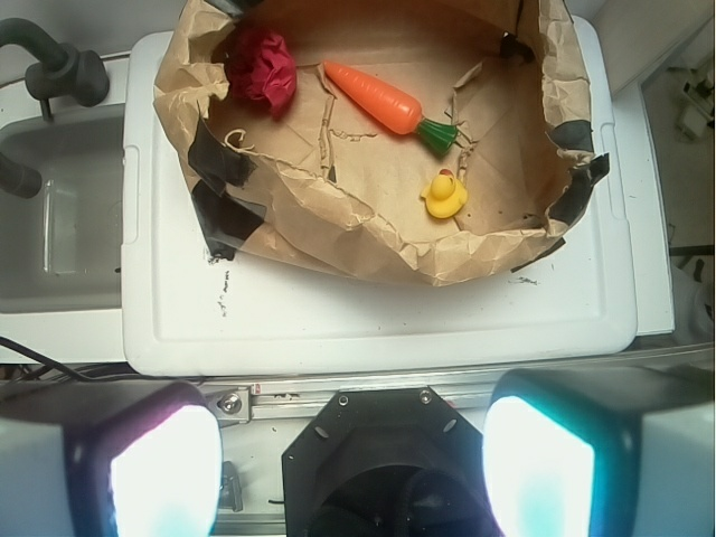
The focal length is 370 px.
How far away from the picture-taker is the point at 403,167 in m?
0.305

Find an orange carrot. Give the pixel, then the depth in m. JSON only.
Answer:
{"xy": [380, 100], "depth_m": 0.289}

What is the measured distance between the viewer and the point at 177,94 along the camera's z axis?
0.682 feet

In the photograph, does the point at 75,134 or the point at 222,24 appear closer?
the point at 222,24

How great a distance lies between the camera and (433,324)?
295 millimetres

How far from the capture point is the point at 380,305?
298mm

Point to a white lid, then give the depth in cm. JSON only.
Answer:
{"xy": [369, 319], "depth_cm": 29.7}

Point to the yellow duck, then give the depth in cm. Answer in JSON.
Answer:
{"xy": [444, 196], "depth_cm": 27.9}

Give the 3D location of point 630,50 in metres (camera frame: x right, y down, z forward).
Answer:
(0.231, -0.177, 0.263)

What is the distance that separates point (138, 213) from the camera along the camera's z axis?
12.15 inches

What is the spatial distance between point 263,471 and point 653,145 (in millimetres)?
438

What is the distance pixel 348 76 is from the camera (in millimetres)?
298

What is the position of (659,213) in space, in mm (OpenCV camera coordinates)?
(278, -53, 298)

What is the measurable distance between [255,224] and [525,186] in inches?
8.50

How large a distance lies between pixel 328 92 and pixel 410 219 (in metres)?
0.129

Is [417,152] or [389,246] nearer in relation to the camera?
[389,246]

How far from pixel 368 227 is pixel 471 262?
57mm

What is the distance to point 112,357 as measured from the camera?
30.5 centimetres

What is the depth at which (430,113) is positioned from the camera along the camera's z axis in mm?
307

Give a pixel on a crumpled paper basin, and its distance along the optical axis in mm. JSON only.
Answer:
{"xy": [369, 239], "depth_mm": 184}

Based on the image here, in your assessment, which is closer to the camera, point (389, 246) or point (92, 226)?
point (389, 246)
